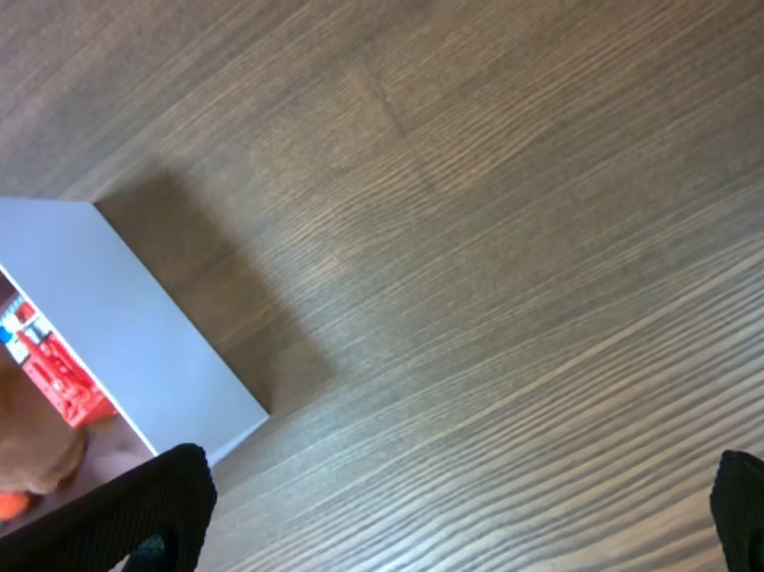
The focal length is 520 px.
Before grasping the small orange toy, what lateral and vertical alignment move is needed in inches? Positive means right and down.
-11.5, +7.6
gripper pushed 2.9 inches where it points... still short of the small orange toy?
Yes
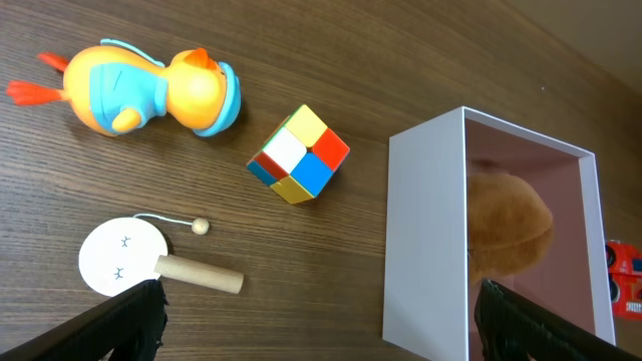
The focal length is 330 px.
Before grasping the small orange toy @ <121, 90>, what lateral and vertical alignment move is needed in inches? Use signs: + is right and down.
-4.5, -1.5
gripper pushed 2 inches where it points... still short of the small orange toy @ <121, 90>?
Yes
